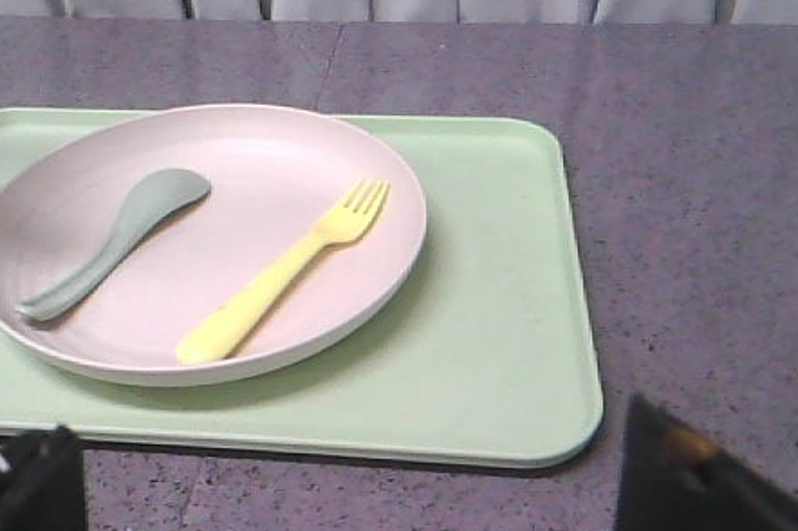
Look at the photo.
approach-axis distance from fingertips to the fork (cm) = 34.7
claw tip to the grey-green spoon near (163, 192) distance (cm) = 38.9
the green tray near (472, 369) left-right relation to gripper = right
